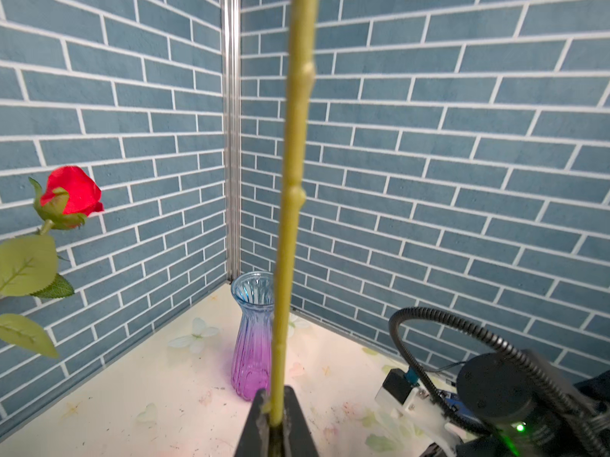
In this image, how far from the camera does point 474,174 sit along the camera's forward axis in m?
0.513

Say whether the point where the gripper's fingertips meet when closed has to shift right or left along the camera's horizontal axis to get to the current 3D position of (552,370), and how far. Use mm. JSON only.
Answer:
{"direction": "right", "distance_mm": 199}

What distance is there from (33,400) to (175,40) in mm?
683

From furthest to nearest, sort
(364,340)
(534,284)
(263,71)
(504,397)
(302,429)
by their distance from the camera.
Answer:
(364,340)
(263,71)
(534,284)
(504,397)
(302,429)

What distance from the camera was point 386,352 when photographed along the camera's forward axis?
0.693 metres

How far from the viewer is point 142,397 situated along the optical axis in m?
0.428

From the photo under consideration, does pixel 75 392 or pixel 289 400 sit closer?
pixel 289 400

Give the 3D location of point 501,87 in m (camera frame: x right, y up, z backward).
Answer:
(0.309, 0.210, -0.466)

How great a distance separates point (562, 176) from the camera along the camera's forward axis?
0.469 metres

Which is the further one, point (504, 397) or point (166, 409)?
point (166, 409)

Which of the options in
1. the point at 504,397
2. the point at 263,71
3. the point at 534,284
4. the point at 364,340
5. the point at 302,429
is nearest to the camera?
the point at 302,429

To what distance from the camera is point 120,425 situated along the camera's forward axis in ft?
1.254

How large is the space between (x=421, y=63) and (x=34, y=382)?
866mm

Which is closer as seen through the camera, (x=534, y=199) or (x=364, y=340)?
(x=534, y=199)

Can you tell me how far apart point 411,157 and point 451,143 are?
65 mm

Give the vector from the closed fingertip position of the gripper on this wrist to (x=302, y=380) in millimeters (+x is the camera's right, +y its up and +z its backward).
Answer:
(4, -242, -429)

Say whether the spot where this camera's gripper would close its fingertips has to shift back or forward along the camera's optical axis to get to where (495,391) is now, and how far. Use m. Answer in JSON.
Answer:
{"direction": "forward", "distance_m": 0.134}

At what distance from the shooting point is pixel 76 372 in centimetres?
44.3

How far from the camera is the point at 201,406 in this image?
0.434 metres

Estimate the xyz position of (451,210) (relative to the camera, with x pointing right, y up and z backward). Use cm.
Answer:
(28.2, 3.1, -54.5)

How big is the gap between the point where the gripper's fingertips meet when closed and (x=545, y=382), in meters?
0.213

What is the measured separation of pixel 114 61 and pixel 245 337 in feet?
1.604

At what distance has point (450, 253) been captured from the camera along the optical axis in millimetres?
569

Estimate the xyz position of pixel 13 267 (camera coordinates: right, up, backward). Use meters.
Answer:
(-0.241, -0.029, -0.182)

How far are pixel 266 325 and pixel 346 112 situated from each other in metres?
0.434

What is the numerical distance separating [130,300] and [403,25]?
737 mm

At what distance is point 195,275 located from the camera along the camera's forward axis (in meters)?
0.699
